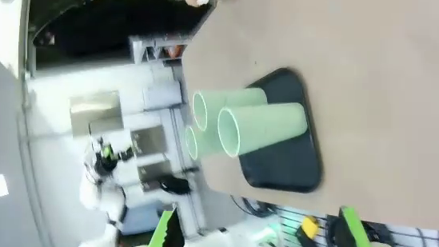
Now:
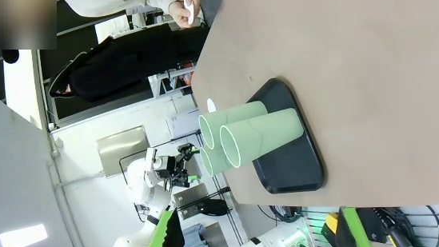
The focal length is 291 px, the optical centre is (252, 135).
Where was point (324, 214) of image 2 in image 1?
[299, 215]
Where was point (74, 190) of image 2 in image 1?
[40, 146]
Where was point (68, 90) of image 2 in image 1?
[52, 42]
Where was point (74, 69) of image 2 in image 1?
[62, 21]
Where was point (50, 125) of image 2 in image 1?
[27, 74]
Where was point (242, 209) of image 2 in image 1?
[206, 193]
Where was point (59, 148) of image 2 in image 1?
[31, 100]
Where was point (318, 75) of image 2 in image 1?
[338, 75]
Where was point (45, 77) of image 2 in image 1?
[31, 25]
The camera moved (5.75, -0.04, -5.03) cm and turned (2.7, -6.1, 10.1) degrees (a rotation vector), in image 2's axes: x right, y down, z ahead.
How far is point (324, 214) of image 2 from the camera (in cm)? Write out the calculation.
Match in image 1: (299, 215)
Lens distortion: small
Without the rotation = (299, 215) rotated by (-2.7, 6.1, -10.1) degrees = (347, 219)
Shift in x = 347 − 324 = 23 px
Pixels from centre = 347 − 252 = 95 px
Depth = (focal length × move right − pixels from centre × move ahead) ÷ shift = (291 × 5.75 − 95 × (-5.03)) ÷ 23 = (1673.25 − (-477.85)) ÷ 23 = 2151.1 ÷ 23 = 93.5 cm
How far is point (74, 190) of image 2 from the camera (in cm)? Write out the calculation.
Match in image 1: (40, 146)
Lens distortion: too large to triangulate
Depth ≈ 367.6 cm
